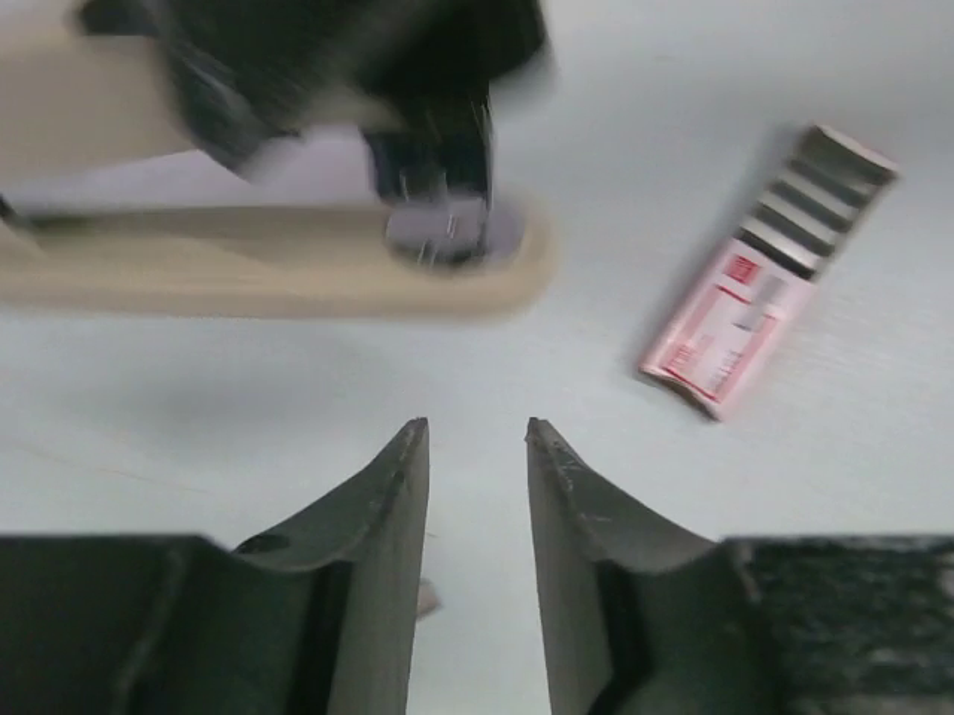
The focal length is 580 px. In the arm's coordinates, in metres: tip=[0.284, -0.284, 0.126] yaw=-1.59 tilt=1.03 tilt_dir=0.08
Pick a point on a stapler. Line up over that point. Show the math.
Stapler: at (111, 82)
Where the gripper would land: (518, 435)
Offset right in the image ≈ -0.049 m
Offset up in the image ≈ 0.056 m
Image right, in the arm's axes = (cos(yaw), sin(yaw)) = (cos(-1.59), sin(-1.59)) = (-0.019, -1.000)
Image up, in the arm's axes = (-sin(yaw), cos(yaw)) = (1.000, -0.019)
Move = offset right × image right + offset up × image up = -0.049 × (-0.019, -1.000) + 0.056 × (1.000, -0.019) = (0.057, 0.048) m
Target = tip + move = (0.284, -0.284) + (0.057, 0.048) = (0.341, -0.236) m
Length of the move = √(0.057² + 0.048²) = 0.075 m
Lined up before moving (within 0.02 m)? 0.075 ≥ 0.02, so no
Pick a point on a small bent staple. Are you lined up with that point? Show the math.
Small bent staple: at (428, 602)
Where the gripper would land: (518, 435)
Offset right in the image ≈ -0.042 m
Offset up in the image ≈ -0.073 m
Image right, in the arm's axes = (cos(yaw), sin(yaw)) = (cos(-1.59), sin(-1.59)) = (-0.019, -1.000)
Image up, in the arm's axes = (-sin(yaw), cos(yaw)) = (1.000, -0.019)
Move = offset right × image right + offset up × image up = -0.042 × (-0.019, -1.000) + (-0.073) × (1.000, -0.019) = (-0.072, 0.043) m
Target = tip + move = (0.284, -0.284) + (-0.072, 0.043) = (0.212, -0.241) m
Length of the move = √((-0.072)² + 0.043²) = 0.084 m
Lined up (within 0.02 m)? 0.084 ≥ 0.02, so no
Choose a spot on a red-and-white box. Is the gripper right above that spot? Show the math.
Red-and-white box: at (720, 338)
Where the gripper would land: (518, 435)
Offset right in the image ≈ 0.087 m
Offset up in the image ≈ 0.041 m
Image right, in the arm's axes = (cos(yaw), sin(yaw)) = (cos(-1.59), sin(-1.59)) = (-0.019, -1.000)
Image up, in the arm's axes = (-sin(yaw), cos(yaw)) = (1.000, -0.019)
Move = offset right × image right + offset up × image up = 0.087 × (-0.019, -1.000) + 0.041 × (1.000, -0.019) = (0.039, -0.088) m
Target = tip + move = (0.284, -0.284) + (0.039, -0.088) = (0.323, -0.372) m
Length of the move = √(0.039² + (-0.088)²) = 0.096 m
Lined up (within 0.02 m)? 0.096 ≥ 0.02, so no
